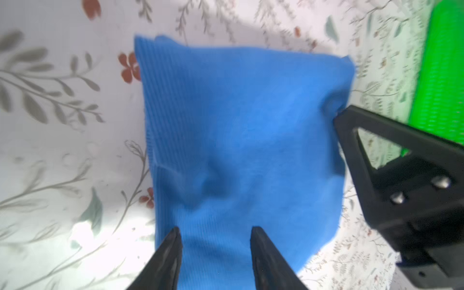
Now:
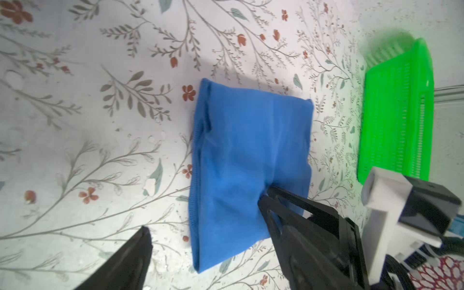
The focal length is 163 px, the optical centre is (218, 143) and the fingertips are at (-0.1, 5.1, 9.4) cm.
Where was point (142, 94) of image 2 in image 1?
[29, 80]
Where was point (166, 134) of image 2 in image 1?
[99, 147]
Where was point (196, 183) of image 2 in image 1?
[157, 222]
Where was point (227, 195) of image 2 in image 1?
[210, 233]
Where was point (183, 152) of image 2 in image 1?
[136, 171]
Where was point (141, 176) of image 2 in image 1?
[61, 222]
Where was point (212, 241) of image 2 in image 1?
out of view
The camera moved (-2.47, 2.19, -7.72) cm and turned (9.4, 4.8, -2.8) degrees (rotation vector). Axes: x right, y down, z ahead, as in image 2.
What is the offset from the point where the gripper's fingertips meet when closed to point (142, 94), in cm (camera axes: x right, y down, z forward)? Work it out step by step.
Same point in image 1: (29, 80)
Lens distortion: small
Without the rotation = (29, 80) rotated by (-9.4, -4.8, 2.8) degrees = (9, 95)
Shift in x = 9 - 142 = -133 px
Pixels from centre = 9 - 218 = -209 px
Depth = (focal length × move right - pixels from centre × move ahead) / shift = (163 × (-2.47) - (-209) × (-7.72)) / (-133) = (-402.61 - 1613.48) / (-133) = -2016.09 / (-133) = 15.2 cm
Right of the camera ≈ -7.1 cm
Down from the camera ≈ -4.2 cm
From the fingertips = (right, down, depth) - fingertips = (-7.1, -4.2, 15.2) - (-0.1, 5.1, 9.4) = (-7.0, -9.3, 5.8) cm
Would closing now pinch that exact spot? no
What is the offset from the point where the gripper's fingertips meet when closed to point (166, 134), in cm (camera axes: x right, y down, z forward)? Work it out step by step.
Same point in image 1: (99, 147)
Lens distortion: small
Without the rotation = (99, 147) rotated by (-9.4, -4.8, 2.8) degrees = (74, 169)
Shift in x = 74 - 166 = -92 px
Pixels from centre = 74 - 218 = -144 px
Depth = (focal length × move right - pixels from centre × move ahead) / shift = (163 × (-2.47) - (-144) × (-7.72)) / (-92) = (-402.61 - 1111.68) / (-92) = -1514.29 / (-92) = 16.5 cm
Right of the camera = (x - centre x) × depth / focal length = (166 - 218) × 16.5 / 163 = -5.3 cm
Down from the camera = (y - centre y) × depth / focal length = (134 - 143) × 16.5 / 163 = -0.9 cm
From the fingertips = (right, down, depth) - fingertips = (-5.3, -0.9, 16.5) - (-0.1, 5.1, 9.4) = (-5.2, -6.0, 7.1) cm
Would closing now pinch that exact spot? no
